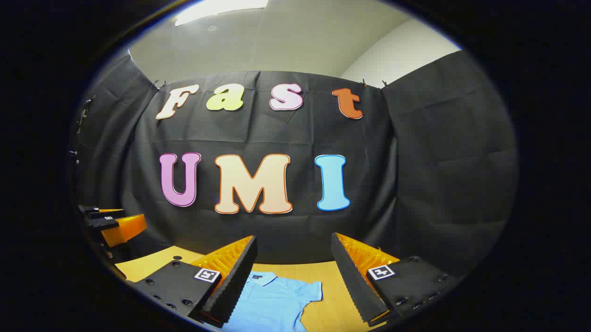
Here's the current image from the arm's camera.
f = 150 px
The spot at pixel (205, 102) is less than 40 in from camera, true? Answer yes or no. yes
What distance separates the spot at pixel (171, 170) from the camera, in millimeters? About 558 mm.
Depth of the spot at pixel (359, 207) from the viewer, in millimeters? It's 699 mm away.
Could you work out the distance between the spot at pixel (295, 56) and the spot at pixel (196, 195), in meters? Estimated: 1.655 m.
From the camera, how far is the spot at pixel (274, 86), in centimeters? Estimated at 84.0 cm.
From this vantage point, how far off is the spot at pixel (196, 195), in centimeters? Close to 59.2 cm.
